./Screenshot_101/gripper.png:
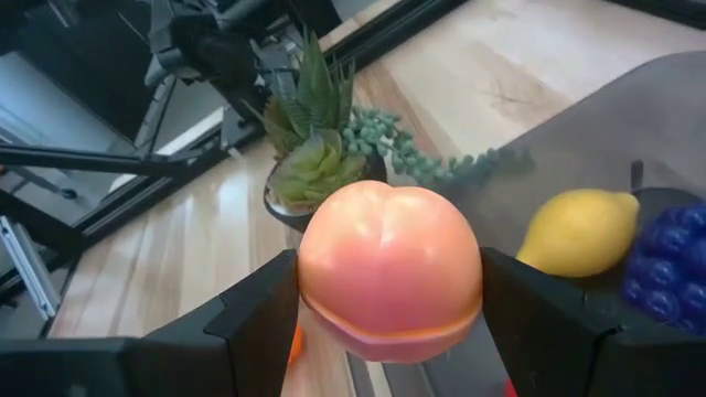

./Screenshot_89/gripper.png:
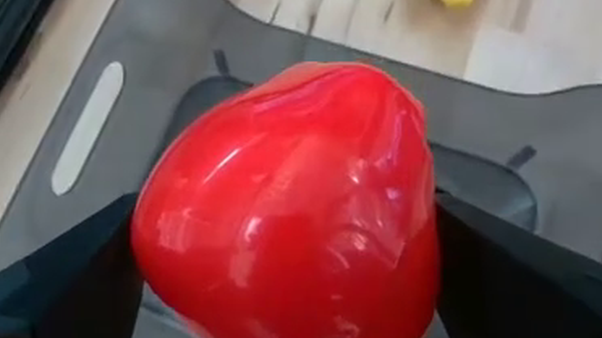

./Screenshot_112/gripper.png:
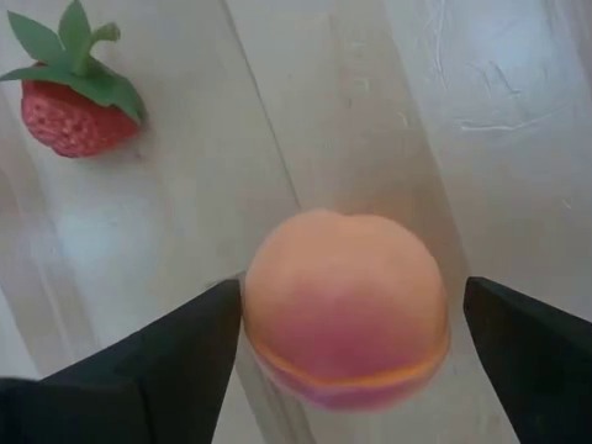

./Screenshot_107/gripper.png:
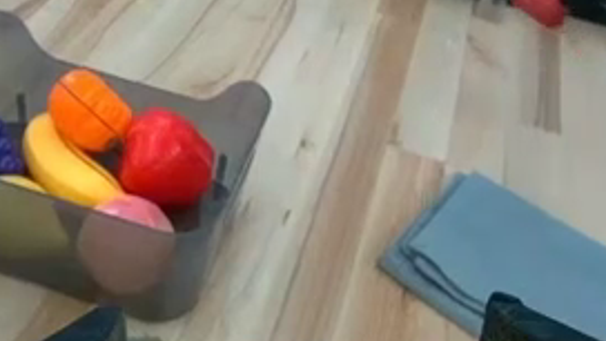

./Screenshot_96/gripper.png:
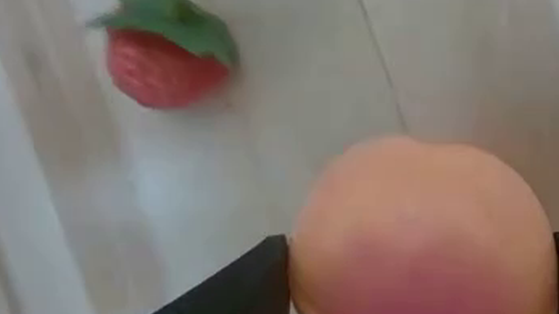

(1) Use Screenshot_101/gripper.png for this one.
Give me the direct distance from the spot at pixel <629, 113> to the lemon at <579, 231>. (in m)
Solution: 0.064m
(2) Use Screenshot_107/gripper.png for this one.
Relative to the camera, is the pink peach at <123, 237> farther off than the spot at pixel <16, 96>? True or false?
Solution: false
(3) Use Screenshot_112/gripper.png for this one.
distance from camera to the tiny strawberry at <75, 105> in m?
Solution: 0.116m
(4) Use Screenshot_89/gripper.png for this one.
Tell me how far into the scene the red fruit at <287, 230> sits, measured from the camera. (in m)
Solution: 0.073m
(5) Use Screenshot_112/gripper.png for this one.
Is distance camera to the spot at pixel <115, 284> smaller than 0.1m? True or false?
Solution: false
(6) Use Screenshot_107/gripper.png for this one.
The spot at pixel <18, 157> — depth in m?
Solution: 0.417m
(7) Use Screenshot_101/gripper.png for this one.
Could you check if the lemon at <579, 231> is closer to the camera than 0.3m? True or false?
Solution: true
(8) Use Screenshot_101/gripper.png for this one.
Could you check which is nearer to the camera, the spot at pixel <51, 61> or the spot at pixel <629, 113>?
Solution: the spot at pixel <629, 113>
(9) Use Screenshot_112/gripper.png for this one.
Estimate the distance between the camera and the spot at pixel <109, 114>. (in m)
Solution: 0.122m
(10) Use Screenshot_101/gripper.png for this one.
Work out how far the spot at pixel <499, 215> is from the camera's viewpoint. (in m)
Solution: 0.245m
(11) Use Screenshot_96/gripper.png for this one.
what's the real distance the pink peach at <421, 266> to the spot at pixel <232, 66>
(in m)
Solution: 0.091m
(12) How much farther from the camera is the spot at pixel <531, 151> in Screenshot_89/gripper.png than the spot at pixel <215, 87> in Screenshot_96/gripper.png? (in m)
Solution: 0.080m
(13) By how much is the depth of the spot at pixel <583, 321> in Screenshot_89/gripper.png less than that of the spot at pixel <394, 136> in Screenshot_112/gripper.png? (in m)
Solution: 0.051m
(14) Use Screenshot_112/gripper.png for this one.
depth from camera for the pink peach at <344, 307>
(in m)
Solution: 0.089m
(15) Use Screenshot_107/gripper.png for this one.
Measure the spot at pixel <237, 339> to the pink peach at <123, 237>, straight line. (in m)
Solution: 0.093m
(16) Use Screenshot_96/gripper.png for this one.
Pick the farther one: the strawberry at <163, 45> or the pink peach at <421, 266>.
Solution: the strawberry
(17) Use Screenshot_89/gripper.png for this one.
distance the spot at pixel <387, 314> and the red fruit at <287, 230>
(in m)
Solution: 0.019m
